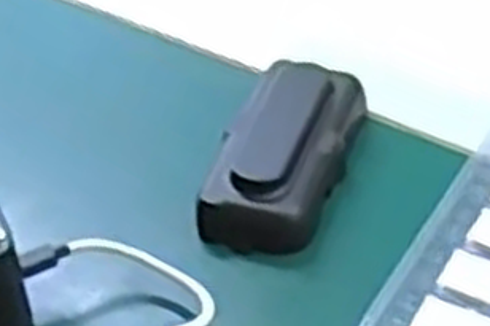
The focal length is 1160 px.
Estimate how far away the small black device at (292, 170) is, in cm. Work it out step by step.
Opposite edges: (323, 67), (240, 253)
Real size ~ 8.8 cm
Size in pixels = sqrt((323 - 240)**2 + (253 - 67)**2) = 204 px
Depth = focal length * real size / size in pixels = 1160 * 8.8 / 204 = 50.0 cm
